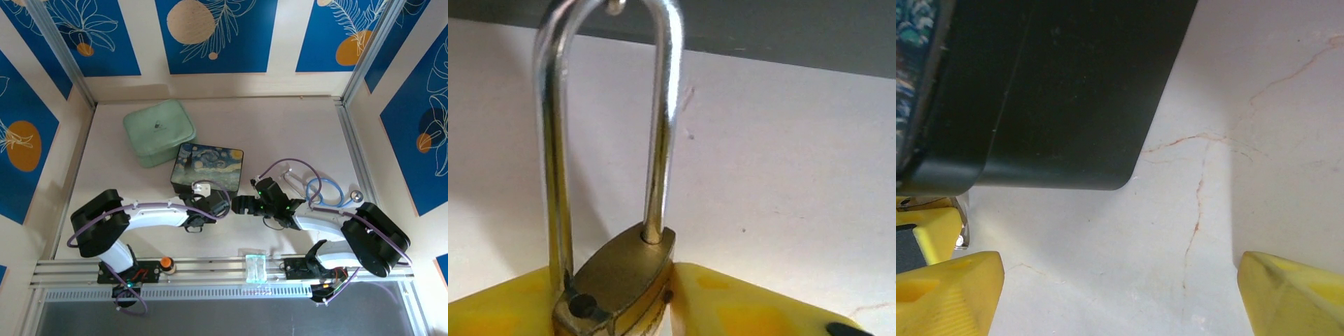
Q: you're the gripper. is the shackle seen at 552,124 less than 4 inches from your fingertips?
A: yes
